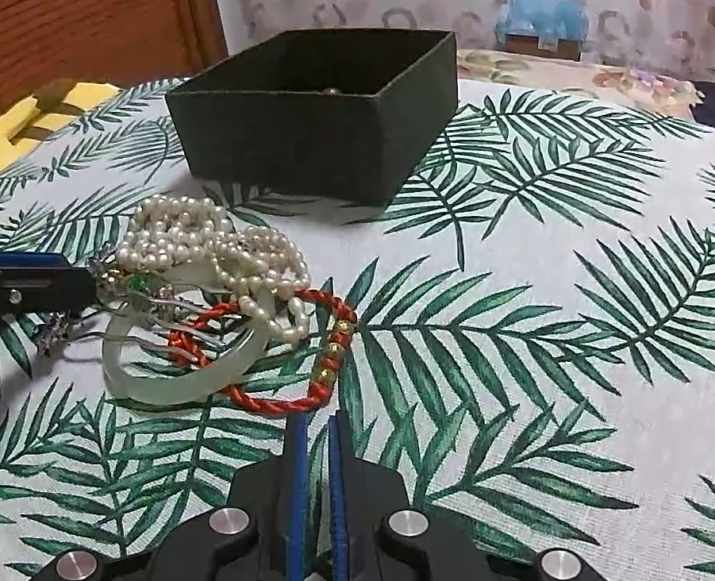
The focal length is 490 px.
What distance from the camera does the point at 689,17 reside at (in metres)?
1.41

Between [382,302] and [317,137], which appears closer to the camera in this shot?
[382,302]

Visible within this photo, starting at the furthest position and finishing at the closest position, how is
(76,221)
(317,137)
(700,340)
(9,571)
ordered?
1. (76,221)
2. (317,137)
3. (700,340)
4. (9,571)

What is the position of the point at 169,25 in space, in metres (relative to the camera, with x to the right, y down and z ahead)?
(-0.509, -0.750, 1.151)

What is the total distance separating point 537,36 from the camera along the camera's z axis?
1.63 meters

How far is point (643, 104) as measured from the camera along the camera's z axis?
3.229 ft

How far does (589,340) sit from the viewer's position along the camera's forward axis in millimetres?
160

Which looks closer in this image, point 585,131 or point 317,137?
point 317,137

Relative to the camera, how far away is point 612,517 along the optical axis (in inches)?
4.47

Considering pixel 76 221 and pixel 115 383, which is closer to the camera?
pixel 115 383

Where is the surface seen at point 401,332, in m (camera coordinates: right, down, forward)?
(0.016, 0.015, 0.173)

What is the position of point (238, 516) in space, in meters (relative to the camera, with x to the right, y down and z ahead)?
(-0.020, 0.039, 0.076)

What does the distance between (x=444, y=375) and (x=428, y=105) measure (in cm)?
15.7

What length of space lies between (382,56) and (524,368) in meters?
0.23

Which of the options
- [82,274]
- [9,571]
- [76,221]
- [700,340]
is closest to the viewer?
[9,571]

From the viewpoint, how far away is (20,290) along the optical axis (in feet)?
0.48

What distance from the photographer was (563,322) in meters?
0.17

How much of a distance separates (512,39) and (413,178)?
1777mm

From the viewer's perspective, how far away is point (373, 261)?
0.20 m

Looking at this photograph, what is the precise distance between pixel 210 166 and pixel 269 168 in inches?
1.68

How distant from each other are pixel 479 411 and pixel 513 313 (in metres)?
0.04

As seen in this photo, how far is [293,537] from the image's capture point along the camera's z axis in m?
0.08

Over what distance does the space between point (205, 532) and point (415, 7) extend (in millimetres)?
2201
